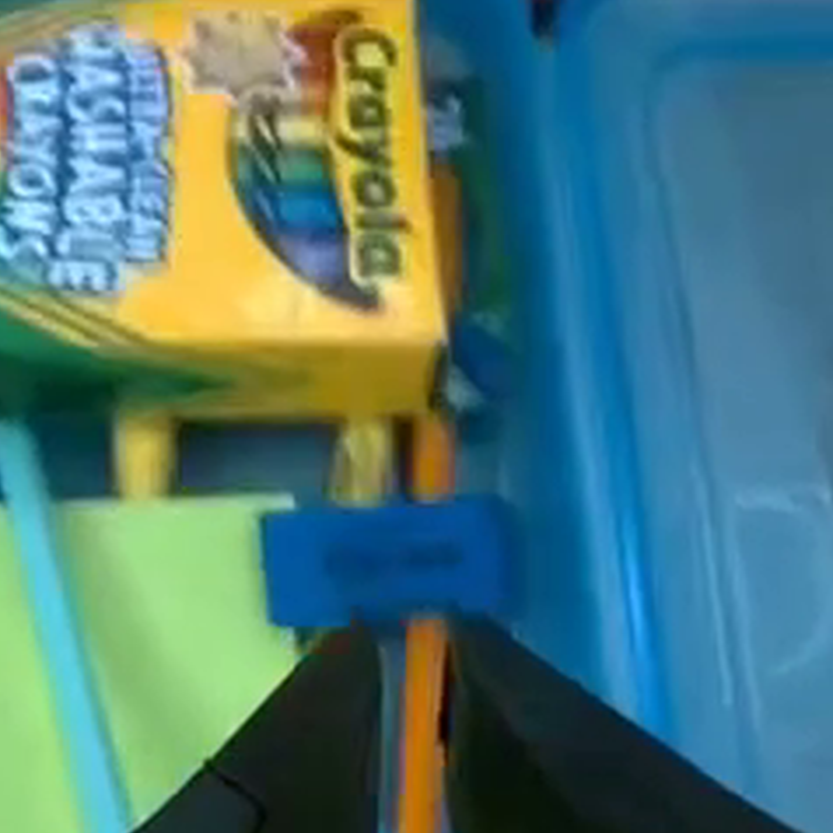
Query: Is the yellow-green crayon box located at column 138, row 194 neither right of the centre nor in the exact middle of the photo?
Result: yes
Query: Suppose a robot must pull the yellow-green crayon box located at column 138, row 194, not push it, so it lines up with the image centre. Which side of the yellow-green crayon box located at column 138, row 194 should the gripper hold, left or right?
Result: right
